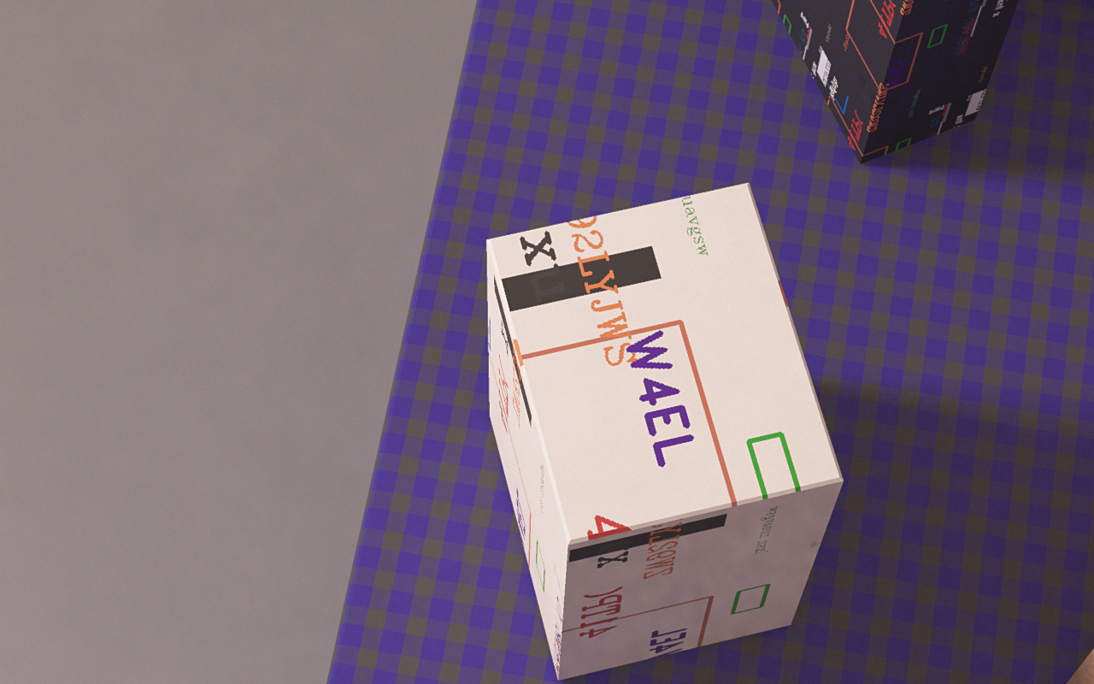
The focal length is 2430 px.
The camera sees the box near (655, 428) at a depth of 0.56 m.
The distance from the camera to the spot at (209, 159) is 1.66 m.
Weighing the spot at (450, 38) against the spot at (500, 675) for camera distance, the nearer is the spot at (500, 675).
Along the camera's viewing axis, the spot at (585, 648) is 0.63 m out.
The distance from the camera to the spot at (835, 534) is 0.67 m.
